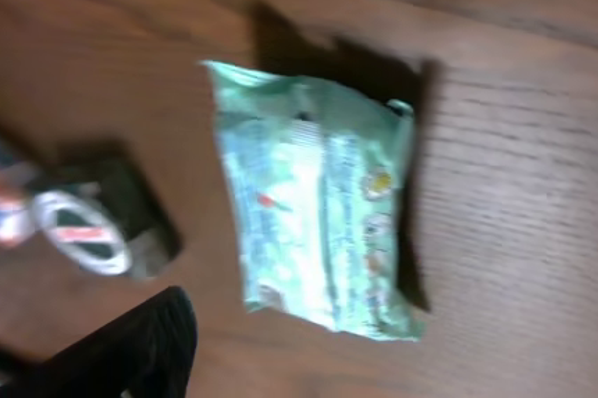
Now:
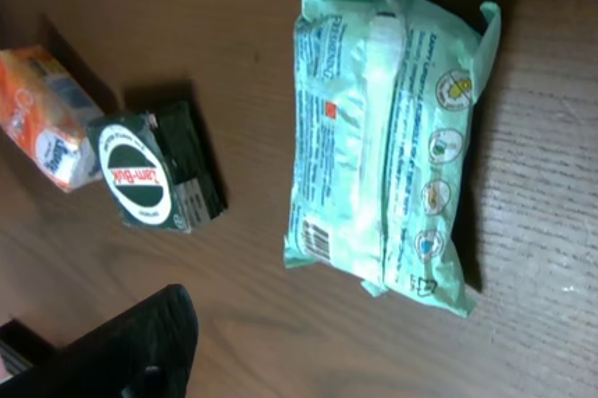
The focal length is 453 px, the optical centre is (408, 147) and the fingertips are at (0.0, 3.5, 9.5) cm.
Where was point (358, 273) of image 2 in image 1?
[314, 321]
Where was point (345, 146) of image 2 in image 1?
[285, 229]
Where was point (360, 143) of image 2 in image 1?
[299, 227]
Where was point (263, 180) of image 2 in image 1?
[215, 224]
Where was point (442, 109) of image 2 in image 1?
[369, 200]
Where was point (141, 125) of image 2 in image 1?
[83, 192]
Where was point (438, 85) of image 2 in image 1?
[362, 183]
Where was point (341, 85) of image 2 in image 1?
[271, 180]
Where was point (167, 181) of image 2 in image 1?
[119, 238]
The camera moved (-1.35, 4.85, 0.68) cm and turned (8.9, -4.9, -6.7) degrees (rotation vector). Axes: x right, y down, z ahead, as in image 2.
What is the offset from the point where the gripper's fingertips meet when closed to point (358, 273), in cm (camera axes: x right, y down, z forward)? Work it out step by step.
Match in image 1: (314, 321)
Lens distortion: small
Corrected for the turn = (314, 321) rotated by (-8.9, 4.9, 6.7) degrees = (323, 393)
Shift in y = 393 - 273 = 120 px
Pixels from centre = 393 - 147 = 246 px
Depth = (focal length * move down - pixels from centre * move ahead) / shift = (453 * 4.85 - 246 * 0.68) / 120 = (2197.05 - 167.28) / 120 = 2029.77 / 120 = 16.9 cm
Right of the camera = (x - centre x) * depth / focal length = (358 - 408) * 16.9 / 453 = -1.9 cm
Down from the camera = (y - centre y) * depth / focal length = (273 - 147) * 16.9 / 453 = 4.7 cm
Offset = (right, down, depth) - fingertips = (-1.9, 4.7, 16.9) - (0.0, 3.5, 9.5) = (-1.9, 1.2, 7.4) cm
Between the fingers? no
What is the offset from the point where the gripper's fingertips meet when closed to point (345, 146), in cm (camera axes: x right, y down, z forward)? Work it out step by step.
Match in image 1: (285, 229)
Lens distortion: small
Corrected for the turn = (285, 229) rotated by (-8.9, 4.9, 6.7) degrees = (309, 289)
Shift in y = 289 - 146 = 143 px
Pixels from centre = 289 - 147 = 142 px
Depth = (focal length * move down - pixels from centre * move ahead) / shift = (453 * 4.85 - 142 * 0.68) / 143 = (2197.05 - 96.56) / 143 = 2100.49 / 143 = 14.7 cm
Right of the camera = (x - centre x) * depth / focal length = (345 - 408) * 14.7 / 453 = -2.0 cm
Down from the camera = (y - centre y) * depth / focal length = (146 - 147) * 14.7 / 453 = 0.0 cm
Offset = (right, down, depth) - fingertips = (-2.0, 0.0, 14.7) - (0.0, 3.5, 9.5) = (-2.0, -3.5, 5.2) cm
Between the fingers? no
